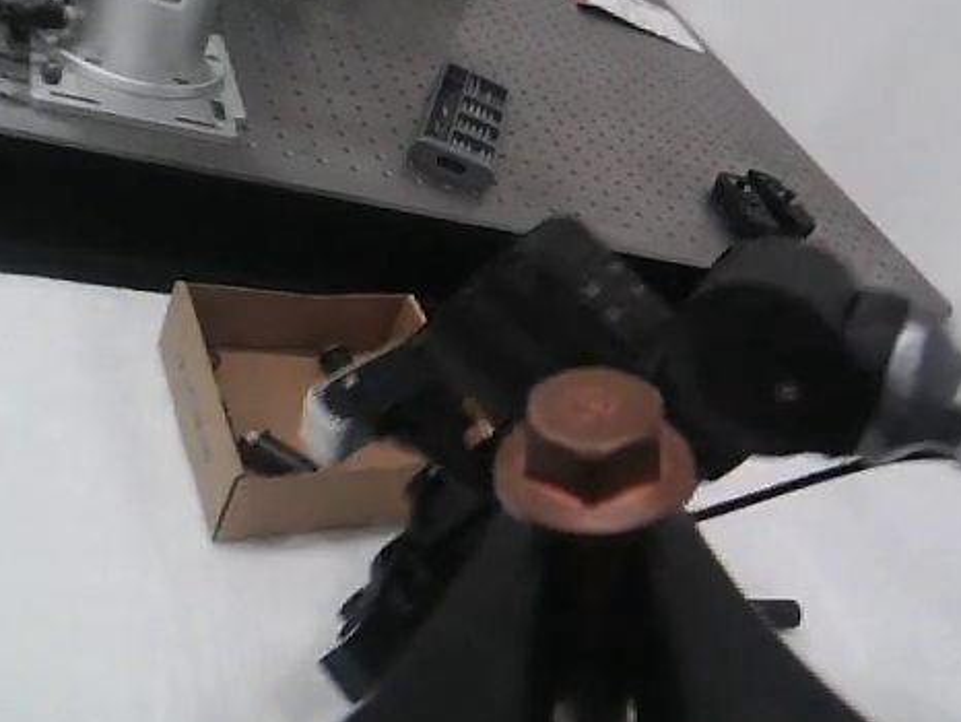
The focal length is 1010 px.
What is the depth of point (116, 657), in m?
0.434
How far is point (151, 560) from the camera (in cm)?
47.8
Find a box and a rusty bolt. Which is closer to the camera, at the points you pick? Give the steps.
Box: at (240, 349), depth ≈ 61.3 cm
Rusty bolt: at (592, 465), depth ≈ 8.8 cm
Comparison: 8.8 < 61.3
Closer: rusty bolt
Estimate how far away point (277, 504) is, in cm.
50.1
